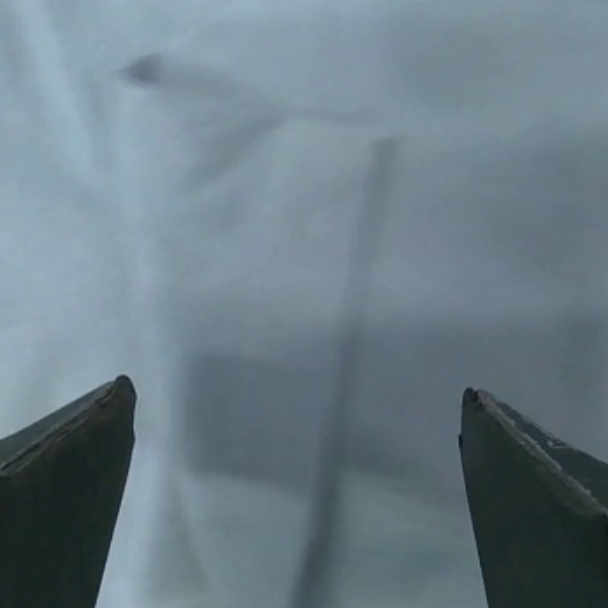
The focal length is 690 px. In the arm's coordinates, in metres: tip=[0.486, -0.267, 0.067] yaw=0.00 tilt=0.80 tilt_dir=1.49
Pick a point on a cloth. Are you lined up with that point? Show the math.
Cloth: pixel (318, 164)
Spot straight below the gripper: (290, 367)
Offset right in the image ~ 0.007 m
Offset up in the image ~ 0.056 m
Image right, in the arm's axes = (cos(yaw), sin(yaw)) = (cos(0.00), sin(0.00)) = (1.000, 0.000)
Image up, in the arm's axes = (-sin(yaw), cos(yaw)) = (0.000, 1.000)
Move = offset right * image right + offset up * image up = 0.007 * (1.000, 0.000) + 0.056 * (0.000, 1.000) = (0.007, 0.056) m
Goal = tip + move = (0.486, -0.267) + (0.007, 0.056) = (0.493, -0.211) m
Distance to move = sqrt(0.007**2 + 0.056**2) = 0.056 m
Lined up (within 0.02 m)? 0.056 >= 0.02, so no
